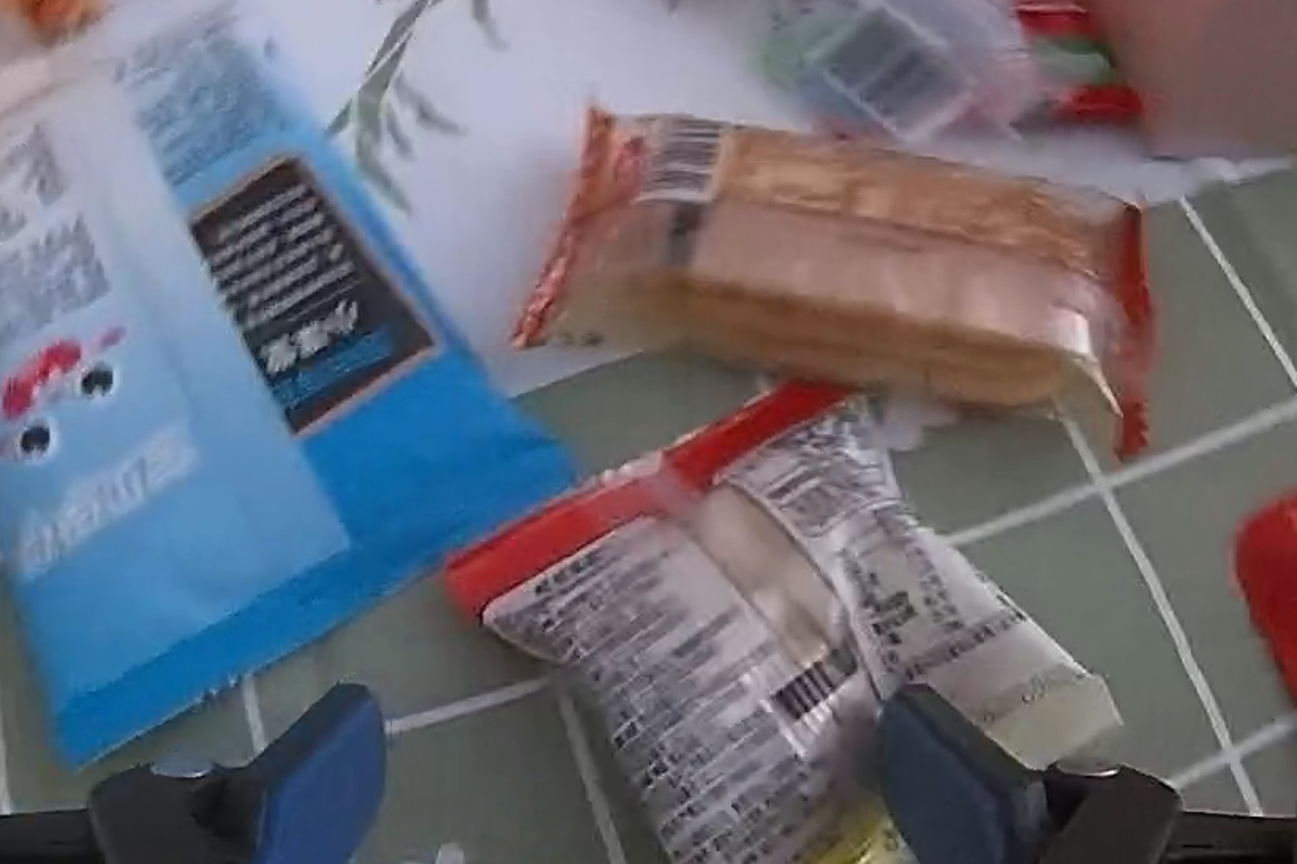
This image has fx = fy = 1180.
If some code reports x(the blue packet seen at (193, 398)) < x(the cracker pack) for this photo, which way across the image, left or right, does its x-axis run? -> Right.
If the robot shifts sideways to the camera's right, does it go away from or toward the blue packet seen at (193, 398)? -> Away from.
